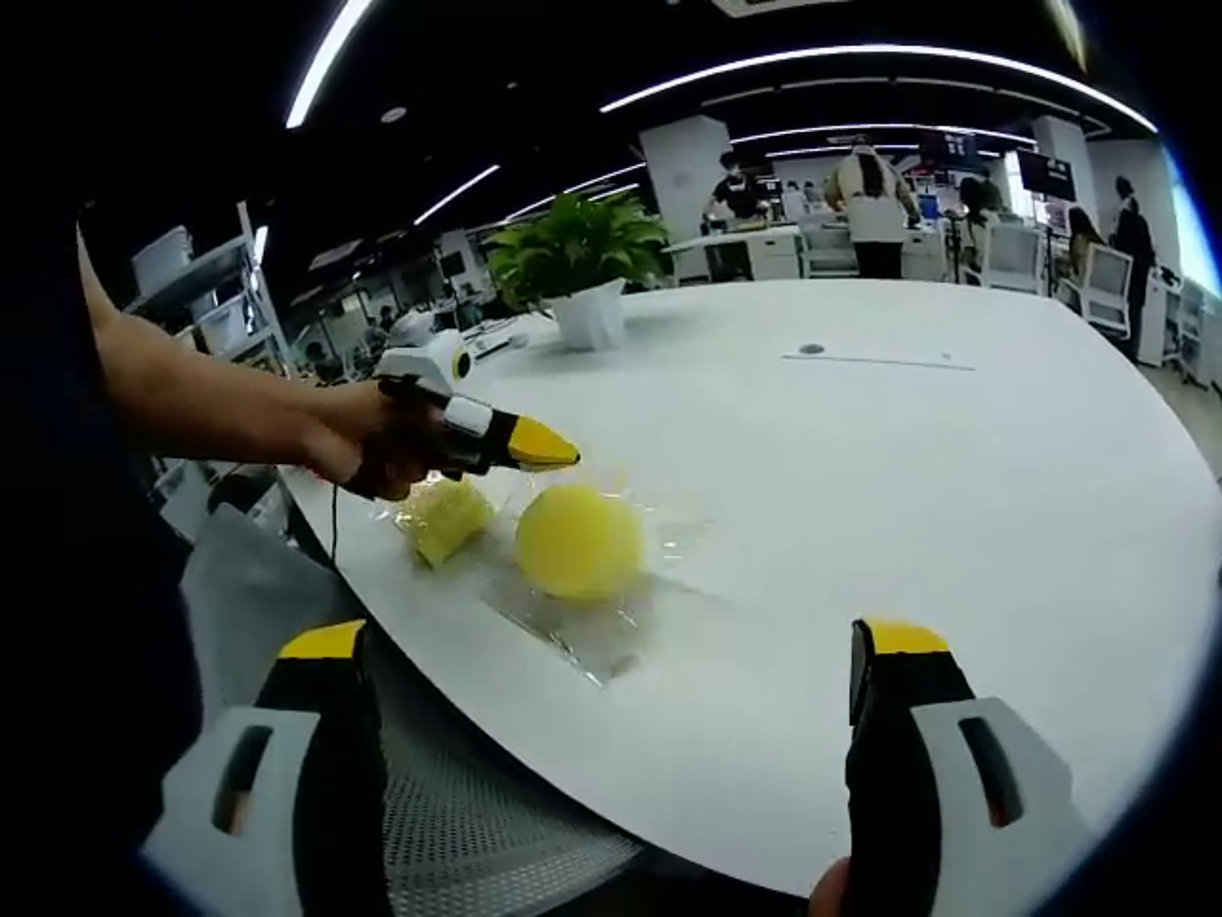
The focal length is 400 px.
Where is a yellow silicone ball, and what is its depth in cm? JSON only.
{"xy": [579, 535], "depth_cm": 25.7}
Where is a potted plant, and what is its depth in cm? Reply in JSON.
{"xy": [566, 262], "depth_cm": 70.9}
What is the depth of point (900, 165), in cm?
364.4
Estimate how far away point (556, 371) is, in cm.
78.8
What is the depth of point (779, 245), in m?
2.676
